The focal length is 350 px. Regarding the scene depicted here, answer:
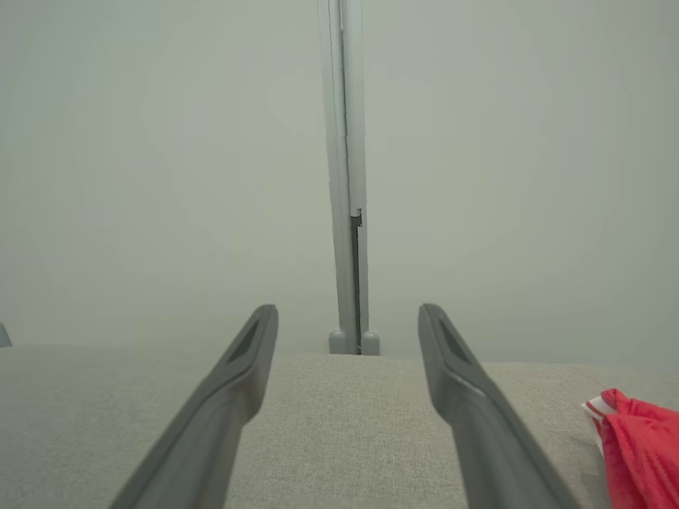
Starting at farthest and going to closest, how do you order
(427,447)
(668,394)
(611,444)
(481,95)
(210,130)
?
(210,130) > (481,95) > (668,394) > (427,447) > (611,444)

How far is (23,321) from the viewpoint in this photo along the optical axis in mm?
887

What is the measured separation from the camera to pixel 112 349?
0.480m

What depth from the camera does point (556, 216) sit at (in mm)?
599

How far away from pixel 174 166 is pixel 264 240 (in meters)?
0.232

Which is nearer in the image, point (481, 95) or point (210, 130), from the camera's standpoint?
point (481, 95)

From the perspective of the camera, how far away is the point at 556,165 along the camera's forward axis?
0.584m

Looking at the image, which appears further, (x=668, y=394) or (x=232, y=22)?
(x=232, y=22)

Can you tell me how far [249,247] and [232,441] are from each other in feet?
2.225

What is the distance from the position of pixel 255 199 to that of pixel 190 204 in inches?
5.63

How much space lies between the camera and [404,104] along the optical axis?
615mm

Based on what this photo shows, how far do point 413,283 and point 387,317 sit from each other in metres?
0.089

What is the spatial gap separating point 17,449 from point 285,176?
542mm

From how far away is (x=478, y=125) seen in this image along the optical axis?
597mm

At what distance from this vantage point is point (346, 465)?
0.246 m

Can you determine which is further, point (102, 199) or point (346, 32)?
point (102, 199)

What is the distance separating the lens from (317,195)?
68.1 centimetres

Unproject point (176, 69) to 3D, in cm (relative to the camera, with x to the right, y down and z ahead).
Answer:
(-30.5, -34.5, 67.7)

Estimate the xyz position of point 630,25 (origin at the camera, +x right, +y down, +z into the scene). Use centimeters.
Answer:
(43.4, -34.2, 52.4)

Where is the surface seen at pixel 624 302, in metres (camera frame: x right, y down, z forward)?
(0.505, 0.084, 0.602)

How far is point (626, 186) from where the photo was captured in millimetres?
567

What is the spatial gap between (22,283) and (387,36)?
3.299 ft

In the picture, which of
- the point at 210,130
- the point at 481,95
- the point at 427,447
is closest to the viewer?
the point at 427,447
